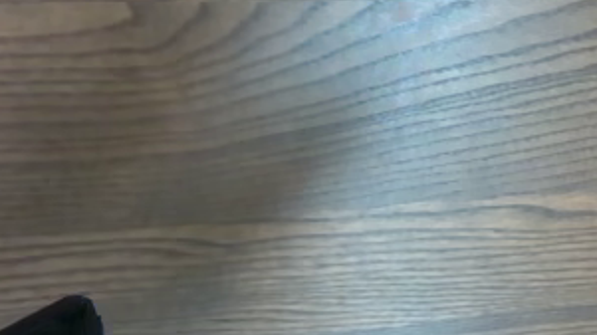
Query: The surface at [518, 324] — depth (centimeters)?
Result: 38.9 cm
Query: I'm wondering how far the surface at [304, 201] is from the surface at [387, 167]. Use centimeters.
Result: 5.1 cm
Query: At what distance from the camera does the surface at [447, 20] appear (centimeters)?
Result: 36.1 cm
